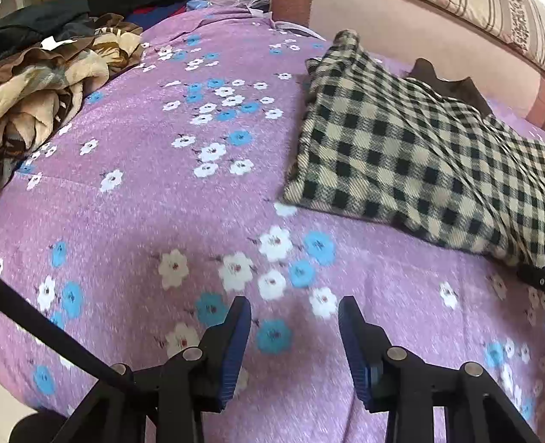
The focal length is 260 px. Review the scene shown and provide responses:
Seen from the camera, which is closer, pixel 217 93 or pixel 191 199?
pixel 191 199

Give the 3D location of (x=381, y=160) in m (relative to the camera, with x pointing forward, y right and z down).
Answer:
(0.213, 0.094, -0.055)

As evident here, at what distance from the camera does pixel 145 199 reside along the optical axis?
20.5cm

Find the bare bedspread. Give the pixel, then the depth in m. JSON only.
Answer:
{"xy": [148, 206], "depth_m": 0.202}

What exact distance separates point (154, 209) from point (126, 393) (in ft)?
0.54

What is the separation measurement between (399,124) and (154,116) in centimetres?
26.2

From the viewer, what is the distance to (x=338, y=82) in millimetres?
226

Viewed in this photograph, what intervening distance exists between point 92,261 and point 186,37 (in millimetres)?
440

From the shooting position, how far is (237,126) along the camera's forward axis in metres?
0.27

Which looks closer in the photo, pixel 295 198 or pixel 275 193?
pixel 295 198

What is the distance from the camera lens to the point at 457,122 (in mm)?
256

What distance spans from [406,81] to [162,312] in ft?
1.34

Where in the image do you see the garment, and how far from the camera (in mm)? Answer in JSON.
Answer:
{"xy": [425, 155], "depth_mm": 193}

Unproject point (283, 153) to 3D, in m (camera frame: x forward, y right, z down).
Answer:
(0.246, 0.010, -0.065)

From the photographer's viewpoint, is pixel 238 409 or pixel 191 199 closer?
pixel 238 409

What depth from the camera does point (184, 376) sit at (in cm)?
6.6

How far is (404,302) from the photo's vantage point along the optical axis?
169 millimetres

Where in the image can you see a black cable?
[41,317]

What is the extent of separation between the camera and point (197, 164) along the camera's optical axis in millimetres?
231

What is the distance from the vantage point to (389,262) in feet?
0.62
